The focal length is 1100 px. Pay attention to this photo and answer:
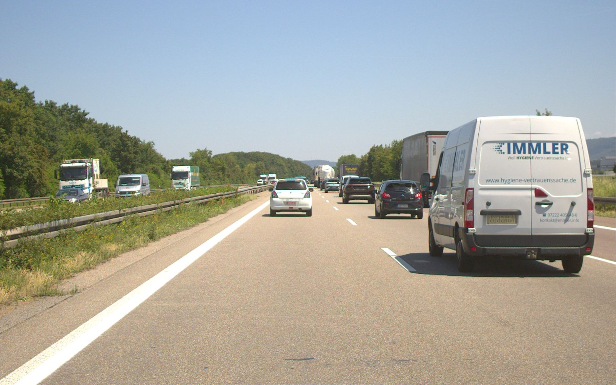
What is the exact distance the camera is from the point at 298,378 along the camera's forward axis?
8197 mm

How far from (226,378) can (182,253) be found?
43.1 feet

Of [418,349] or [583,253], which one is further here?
[583,253]

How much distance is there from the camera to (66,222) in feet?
67.0

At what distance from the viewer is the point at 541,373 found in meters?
8.44

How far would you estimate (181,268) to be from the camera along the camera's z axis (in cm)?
1767

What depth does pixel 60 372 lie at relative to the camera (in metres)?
8.40

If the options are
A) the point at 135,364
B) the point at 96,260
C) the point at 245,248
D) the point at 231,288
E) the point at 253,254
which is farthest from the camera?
the point at 245,248

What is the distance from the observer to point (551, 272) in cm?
1733

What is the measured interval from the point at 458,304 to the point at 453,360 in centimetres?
384

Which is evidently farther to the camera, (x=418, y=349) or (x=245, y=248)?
(x=245, y=248)

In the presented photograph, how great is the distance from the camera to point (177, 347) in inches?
383

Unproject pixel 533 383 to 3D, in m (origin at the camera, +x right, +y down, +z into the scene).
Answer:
(1.66, 1.42, 8.05)

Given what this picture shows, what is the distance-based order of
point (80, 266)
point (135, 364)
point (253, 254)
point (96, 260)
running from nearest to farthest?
point (135, 364) → point (80, 266) → point (96, 260) → point (253, 254)

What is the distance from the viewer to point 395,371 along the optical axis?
843 centimetres

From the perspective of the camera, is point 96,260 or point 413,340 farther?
point 96,260

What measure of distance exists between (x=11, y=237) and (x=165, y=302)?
478cm

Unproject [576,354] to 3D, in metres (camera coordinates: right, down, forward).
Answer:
(2.33, 1.41, 9.46)

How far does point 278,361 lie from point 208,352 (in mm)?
764

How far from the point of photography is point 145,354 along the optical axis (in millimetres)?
9215

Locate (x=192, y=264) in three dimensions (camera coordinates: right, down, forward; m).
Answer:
(-1.93, 1.29, 18.78)

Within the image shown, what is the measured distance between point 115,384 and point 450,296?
264 inches

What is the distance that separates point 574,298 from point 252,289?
4140mm
